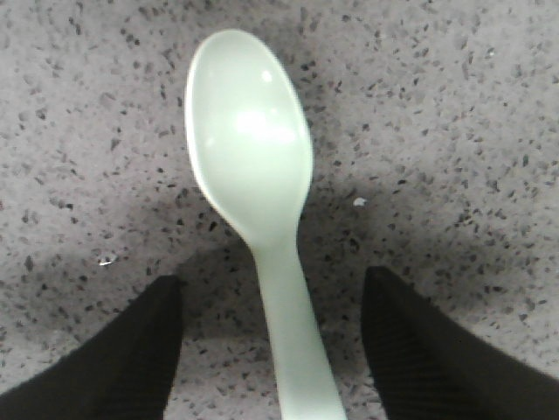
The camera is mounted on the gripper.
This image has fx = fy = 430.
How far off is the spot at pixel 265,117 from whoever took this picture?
12.7 cm.
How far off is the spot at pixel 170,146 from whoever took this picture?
13.3 cm.
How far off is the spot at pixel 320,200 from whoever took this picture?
13.8 cm.
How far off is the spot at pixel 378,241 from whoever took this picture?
13.8 cm.
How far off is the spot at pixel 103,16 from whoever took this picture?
12.8 cm.
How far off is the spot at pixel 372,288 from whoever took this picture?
11.2 cm.
